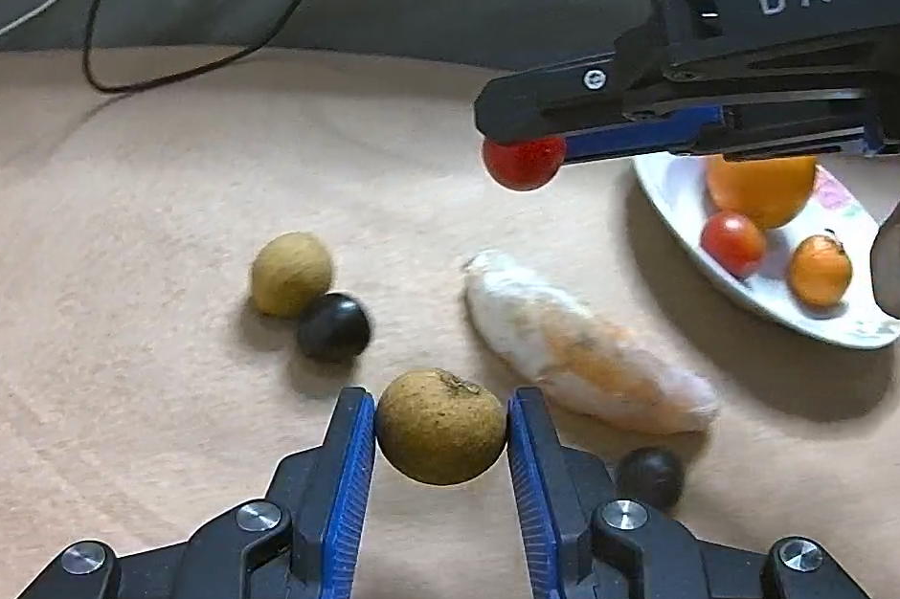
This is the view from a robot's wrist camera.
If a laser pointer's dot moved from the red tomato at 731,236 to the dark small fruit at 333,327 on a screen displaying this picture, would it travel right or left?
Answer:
left
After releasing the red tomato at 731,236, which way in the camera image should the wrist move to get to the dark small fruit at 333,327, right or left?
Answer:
left
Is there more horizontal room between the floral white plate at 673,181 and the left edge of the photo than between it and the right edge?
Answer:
yes
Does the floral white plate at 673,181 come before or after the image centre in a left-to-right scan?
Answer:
after
